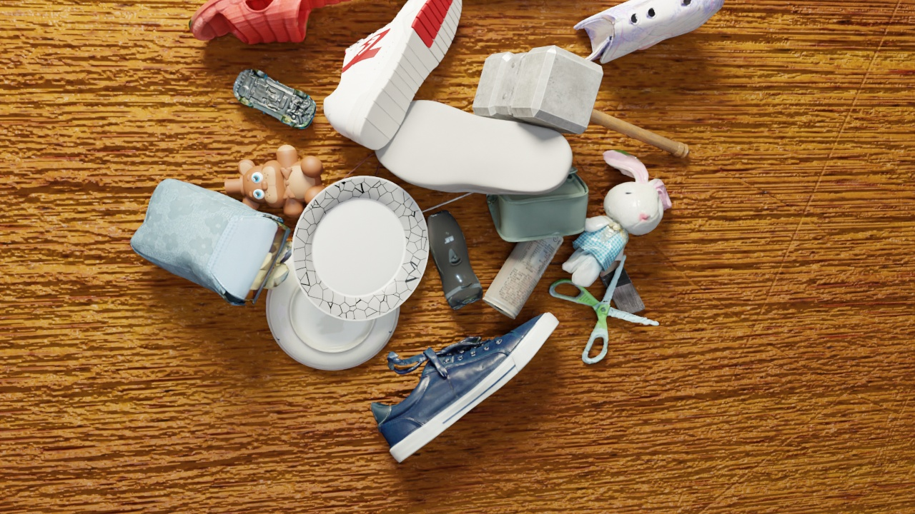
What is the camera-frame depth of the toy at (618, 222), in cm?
89.5
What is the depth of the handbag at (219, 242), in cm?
81.8
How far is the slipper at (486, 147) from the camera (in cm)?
84.6
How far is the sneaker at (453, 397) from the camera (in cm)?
91.0
